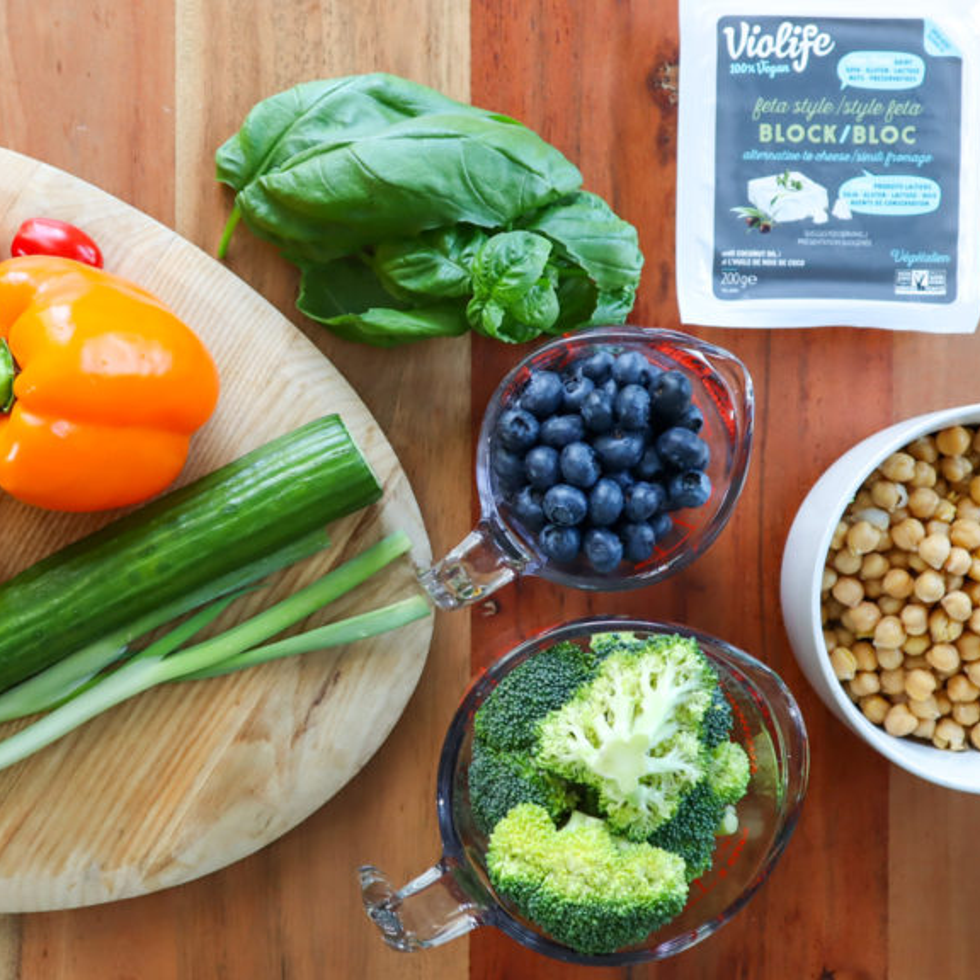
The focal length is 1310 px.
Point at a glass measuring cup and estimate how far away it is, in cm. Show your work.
Pixel: (712, 894)
Opposite edges: (366, 907), (805, 744)
Apparent size = sqrt((805 - 366)**2 + (907 - 744)**2) = 468 px
True size ~ 16.9 cm
Distance from the camera = focal length * true size / apparent size = 1310 * 16.9 / 468 = 47.3 cm
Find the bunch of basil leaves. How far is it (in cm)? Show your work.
Pixel: (424, 216)
Opposite edges: (222, 147), (637, 286)
Apparent size = sqrt((637 - 222)**2 + (286 - 147)**2) = 438 px
True size ~ 15.7 cm
Distance from the camera = focal length * true size / apparent size = 1310 * 15.7 / 438 = 47.0 cm
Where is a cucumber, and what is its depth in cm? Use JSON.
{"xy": [72, 604], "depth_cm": 47.1}
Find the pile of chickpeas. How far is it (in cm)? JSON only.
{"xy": [974, 591], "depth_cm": 48.9}
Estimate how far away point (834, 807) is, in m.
0.528
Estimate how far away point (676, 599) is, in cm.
52.1
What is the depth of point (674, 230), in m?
0.521
